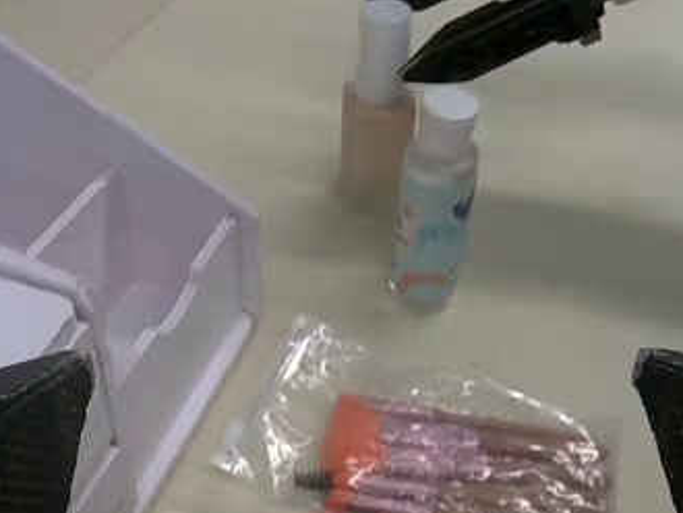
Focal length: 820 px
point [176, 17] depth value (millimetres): 603
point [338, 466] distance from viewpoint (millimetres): 315
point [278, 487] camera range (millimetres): 309
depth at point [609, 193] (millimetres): 458
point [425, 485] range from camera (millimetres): 310
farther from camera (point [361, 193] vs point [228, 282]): point [361, 193]
